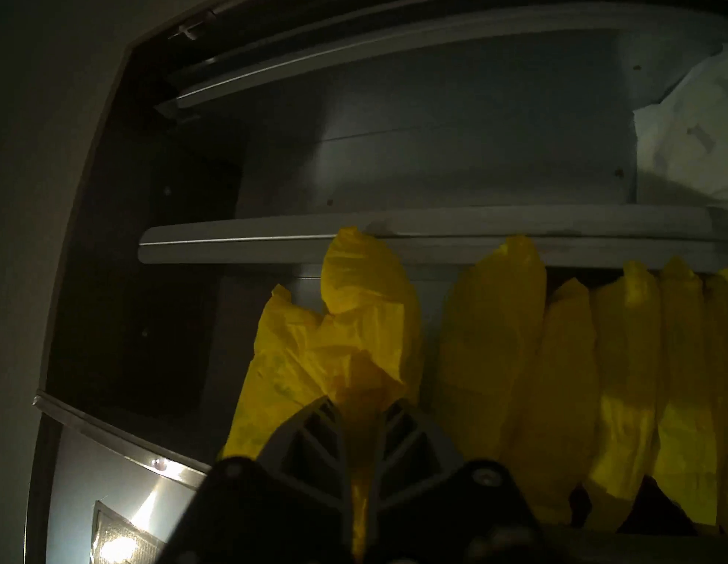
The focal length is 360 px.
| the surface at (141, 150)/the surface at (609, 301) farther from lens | The surface at (141, 150) |
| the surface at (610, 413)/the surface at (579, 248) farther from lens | The surface at (579, 248) |
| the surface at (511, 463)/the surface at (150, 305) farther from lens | The surface at (150, 305) |
